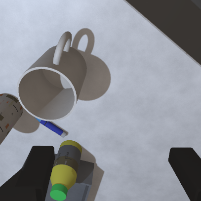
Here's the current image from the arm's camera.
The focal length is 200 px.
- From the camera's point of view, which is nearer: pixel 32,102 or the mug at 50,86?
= pixel 32,102
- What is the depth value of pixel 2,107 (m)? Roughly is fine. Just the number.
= 0.36
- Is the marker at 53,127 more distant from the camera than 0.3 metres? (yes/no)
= yes
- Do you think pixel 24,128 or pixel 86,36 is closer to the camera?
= pixel 86,36
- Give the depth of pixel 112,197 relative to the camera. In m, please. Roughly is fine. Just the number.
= 0.54
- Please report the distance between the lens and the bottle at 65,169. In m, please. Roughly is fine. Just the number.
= 0.38
